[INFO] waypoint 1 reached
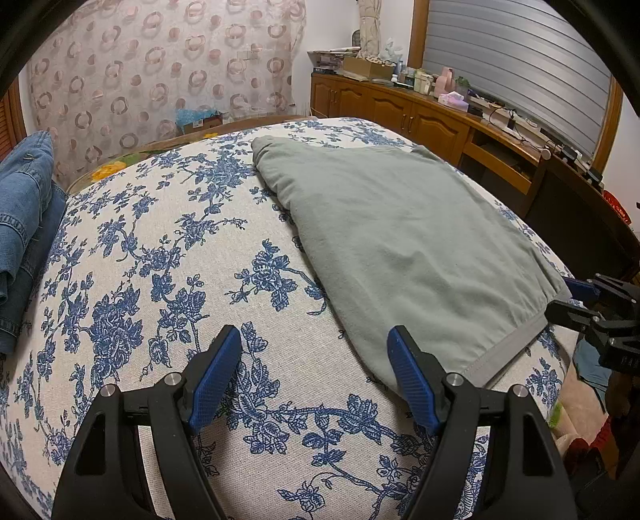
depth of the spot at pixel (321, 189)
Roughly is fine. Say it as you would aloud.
eighteen centimetres
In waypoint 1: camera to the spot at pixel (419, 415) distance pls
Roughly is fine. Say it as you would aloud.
seven centimetres
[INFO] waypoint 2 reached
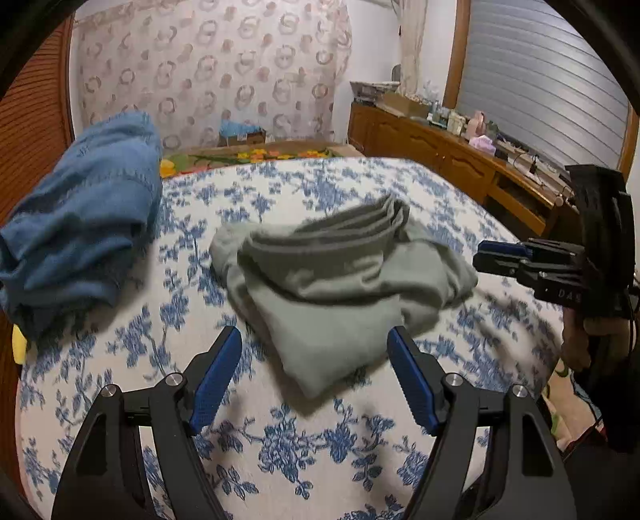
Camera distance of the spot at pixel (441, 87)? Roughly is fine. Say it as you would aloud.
one hundred thirty-three centimetres
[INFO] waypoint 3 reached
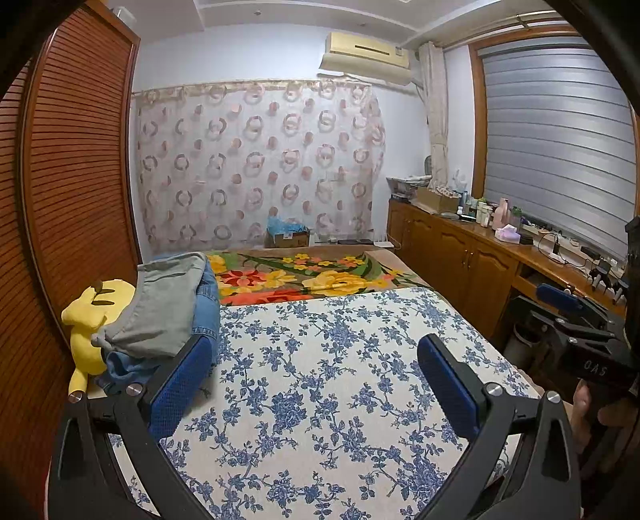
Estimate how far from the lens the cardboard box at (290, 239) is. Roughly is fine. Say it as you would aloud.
one hundred eighty-seven centimetres
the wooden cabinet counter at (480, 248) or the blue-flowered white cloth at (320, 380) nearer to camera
the blue-flowered white cloth
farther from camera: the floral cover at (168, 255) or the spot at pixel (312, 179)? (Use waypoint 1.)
the spot at pixel (312, 179)
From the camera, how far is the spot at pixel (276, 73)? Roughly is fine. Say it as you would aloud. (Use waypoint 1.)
one hundred forty-six centimetres
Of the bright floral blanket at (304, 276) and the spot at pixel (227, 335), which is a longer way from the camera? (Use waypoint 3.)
the bright floral blanket at (304, 276)
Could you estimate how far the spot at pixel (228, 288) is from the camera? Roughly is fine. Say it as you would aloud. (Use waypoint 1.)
thirteen centimetres
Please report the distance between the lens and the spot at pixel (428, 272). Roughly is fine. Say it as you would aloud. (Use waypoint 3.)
one hundred seventy-six centimetres
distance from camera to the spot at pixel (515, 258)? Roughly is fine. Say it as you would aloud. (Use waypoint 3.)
ninety-nine centimetres
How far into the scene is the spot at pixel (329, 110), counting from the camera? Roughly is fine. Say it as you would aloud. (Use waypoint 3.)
one hundred seventy-six centimetres
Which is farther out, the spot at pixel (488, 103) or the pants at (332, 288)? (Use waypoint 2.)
the spot at pixel (488, 103)
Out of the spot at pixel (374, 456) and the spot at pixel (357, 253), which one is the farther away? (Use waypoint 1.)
the spot at pixel (357, 253)
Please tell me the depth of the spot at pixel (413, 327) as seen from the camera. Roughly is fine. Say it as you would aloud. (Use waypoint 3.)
forty-three centimetres
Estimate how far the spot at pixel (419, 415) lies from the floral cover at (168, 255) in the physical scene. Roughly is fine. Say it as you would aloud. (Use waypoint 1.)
seventeen centimetres
